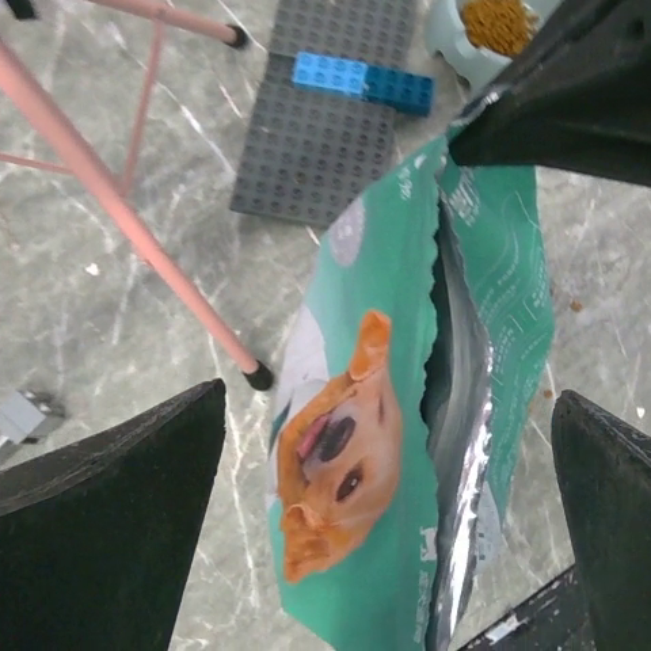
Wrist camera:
How far away does the bag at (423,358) sit from the point where this was shot (inches)? -> 6.2in.
Find the left/right offset of the bag relative to the tips of the gripper. Give it in inches. -> 0.4in right.
